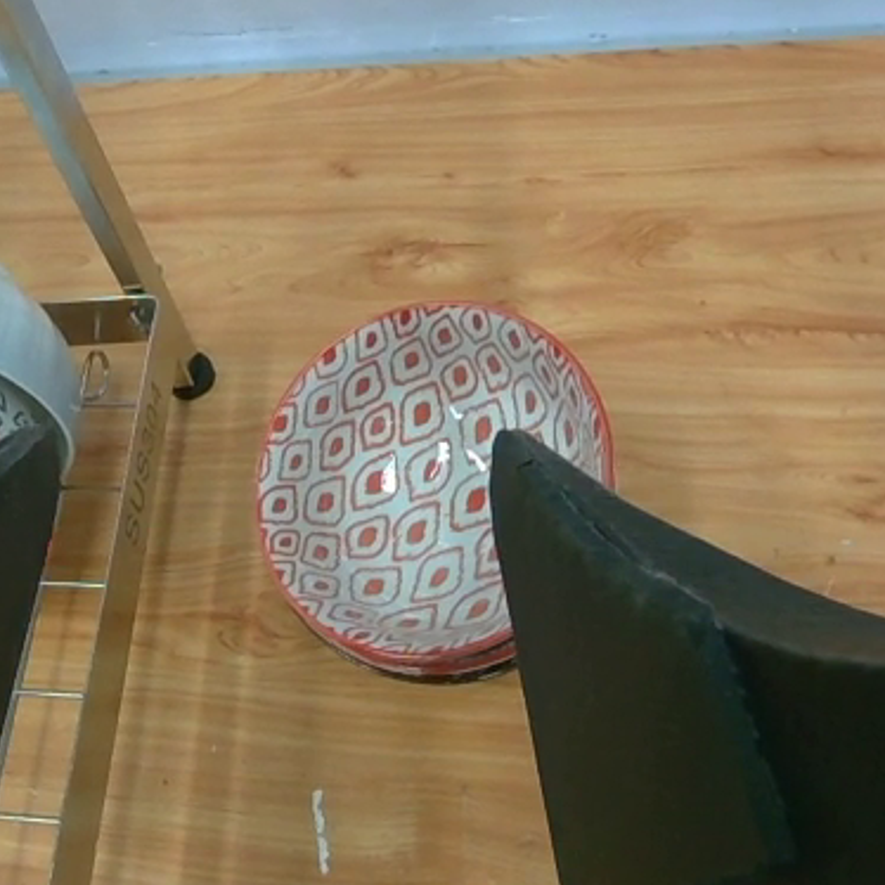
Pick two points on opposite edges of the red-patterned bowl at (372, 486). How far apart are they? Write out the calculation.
Physical size ≈ 11.7 cm
Edge pixels: (321, 632), (525, 319)
Apparent size = √((525 - 321)² + (632 - 319)²) = 374 px
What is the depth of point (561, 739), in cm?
10.8
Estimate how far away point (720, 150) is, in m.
0.47
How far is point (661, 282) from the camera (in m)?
0.42
